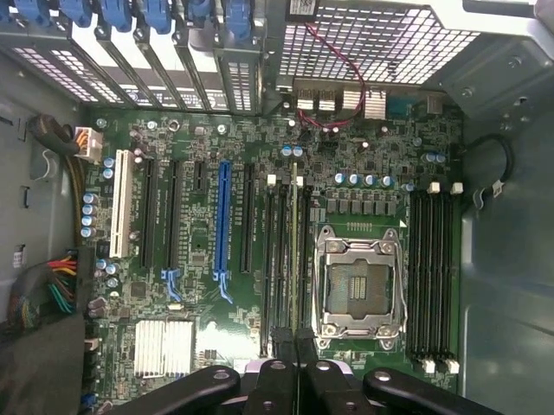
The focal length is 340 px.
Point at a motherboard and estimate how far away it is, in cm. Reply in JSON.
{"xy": [235, 228], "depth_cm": 28.4}
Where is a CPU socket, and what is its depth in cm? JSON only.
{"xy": [358, 303], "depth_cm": 28.5}
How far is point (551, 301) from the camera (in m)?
0.203
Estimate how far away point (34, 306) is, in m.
0.214
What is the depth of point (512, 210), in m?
0.240
